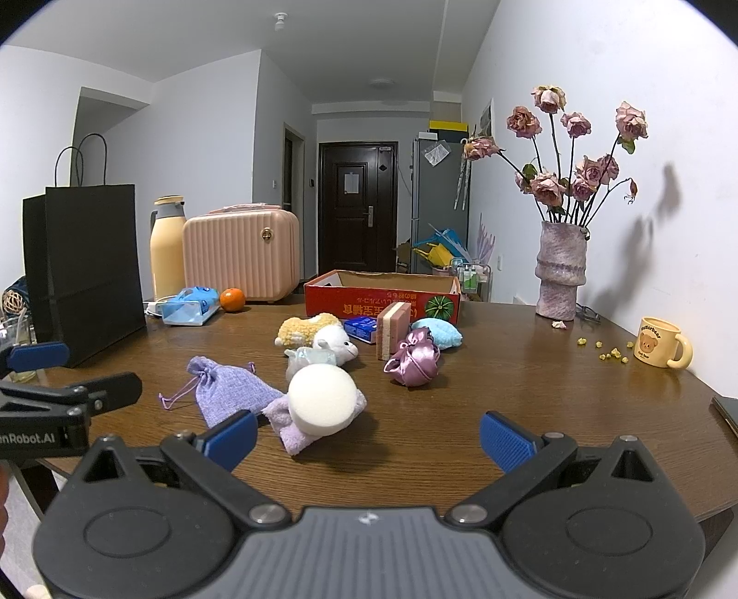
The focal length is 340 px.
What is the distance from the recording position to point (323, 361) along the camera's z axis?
0.408 m

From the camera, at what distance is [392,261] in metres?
5.115

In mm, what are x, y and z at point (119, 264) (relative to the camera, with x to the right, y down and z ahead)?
(-521, -143, 564)

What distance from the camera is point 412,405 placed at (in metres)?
0.405

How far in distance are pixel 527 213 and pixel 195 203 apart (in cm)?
286.8

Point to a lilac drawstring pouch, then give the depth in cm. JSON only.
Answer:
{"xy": [229, 390], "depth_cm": 35.4}

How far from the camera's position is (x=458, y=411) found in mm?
392

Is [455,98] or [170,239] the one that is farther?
[455,98]

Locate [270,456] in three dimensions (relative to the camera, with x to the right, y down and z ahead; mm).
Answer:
(-96, 118, 305)

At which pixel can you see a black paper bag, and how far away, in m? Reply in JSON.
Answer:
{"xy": [88, 272], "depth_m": 0.474}

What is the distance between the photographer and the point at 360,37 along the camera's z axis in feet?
7.329

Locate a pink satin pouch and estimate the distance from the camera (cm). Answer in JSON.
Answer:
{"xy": [415, 360], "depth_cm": 43.8}

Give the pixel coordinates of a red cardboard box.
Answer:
[383, 297]

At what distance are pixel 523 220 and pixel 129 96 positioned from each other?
3.751m

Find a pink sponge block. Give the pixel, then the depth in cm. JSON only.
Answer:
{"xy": [392, 330], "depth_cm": 51.0}

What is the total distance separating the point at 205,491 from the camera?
61mm

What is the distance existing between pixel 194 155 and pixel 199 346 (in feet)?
10.056

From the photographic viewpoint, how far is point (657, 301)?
588 mm

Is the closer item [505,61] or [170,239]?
[170,239]

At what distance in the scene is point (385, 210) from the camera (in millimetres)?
4867

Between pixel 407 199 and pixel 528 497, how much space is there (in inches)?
202.90

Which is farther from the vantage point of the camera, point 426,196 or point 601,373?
point 426,196

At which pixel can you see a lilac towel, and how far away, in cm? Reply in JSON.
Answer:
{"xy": [292, 430], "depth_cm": 30.3}
